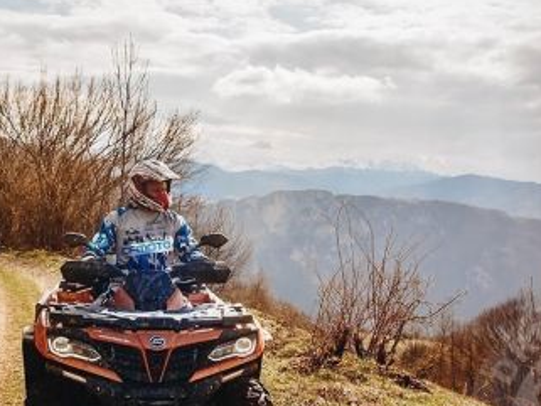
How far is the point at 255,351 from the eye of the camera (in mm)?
4338

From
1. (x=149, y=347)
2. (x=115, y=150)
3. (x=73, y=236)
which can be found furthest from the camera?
(x=115, y=150)

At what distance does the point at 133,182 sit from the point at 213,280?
3.78ft

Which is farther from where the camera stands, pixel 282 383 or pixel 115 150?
pixel 115 150

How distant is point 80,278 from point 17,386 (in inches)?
139

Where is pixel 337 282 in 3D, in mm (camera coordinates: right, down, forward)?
(1154, 1400, 9967)

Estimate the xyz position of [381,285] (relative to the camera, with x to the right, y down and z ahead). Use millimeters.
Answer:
(1834, 1396, 9601)

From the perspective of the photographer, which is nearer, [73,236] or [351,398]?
[73,236]

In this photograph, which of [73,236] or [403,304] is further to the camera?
[403,304]

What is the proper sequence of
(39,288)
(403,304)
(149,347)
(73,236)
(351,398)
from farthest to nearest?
(39,288)
(403,304)
(351,398)
(73,236)
(149,347)

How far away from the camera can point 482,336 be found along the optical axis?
45.1m

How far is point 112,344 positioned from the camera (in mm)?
3919

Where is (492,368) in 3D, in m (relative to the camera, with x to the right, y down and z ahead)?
(13.06, 9.84, 34.45)

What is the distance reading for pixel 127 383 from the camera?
12.7ft

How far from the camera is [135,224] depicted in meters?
5.03

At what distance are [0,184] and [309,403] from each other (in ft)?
78.4

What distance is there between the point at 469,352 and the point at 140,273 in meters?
37.2

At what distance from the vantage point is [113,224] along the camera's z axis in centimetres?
510

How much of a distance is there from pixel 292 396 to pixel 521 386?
75.8 feet

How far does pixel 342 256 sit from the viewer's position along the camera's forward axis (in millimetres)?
8992

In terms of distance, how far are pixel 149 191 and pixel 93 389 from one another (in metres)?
1.88

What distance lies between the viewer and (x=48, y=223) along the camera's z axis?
79.7 feet

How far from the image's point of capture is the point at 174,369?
401cm
